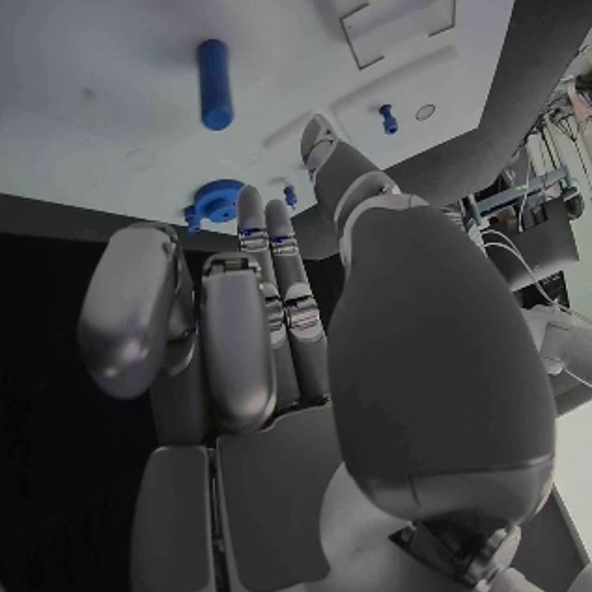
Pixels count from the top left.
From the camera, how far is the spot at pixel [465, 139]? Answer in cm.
I'd say 27.9 centimeters.
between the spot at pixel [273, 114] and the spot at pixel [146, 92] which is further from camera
the spot at pixel [273, 114]
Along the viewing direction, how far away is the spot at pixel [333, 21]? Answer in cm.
The depth is 10.9 centimeters.
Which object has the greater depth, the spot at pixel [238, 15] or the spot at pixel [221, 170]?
The spot at pixel [221, 170], I'd say.
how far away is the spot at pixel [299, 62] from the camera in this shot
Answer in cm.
The camera is 13.4 centimeters from the spot at pixel [299, 62].
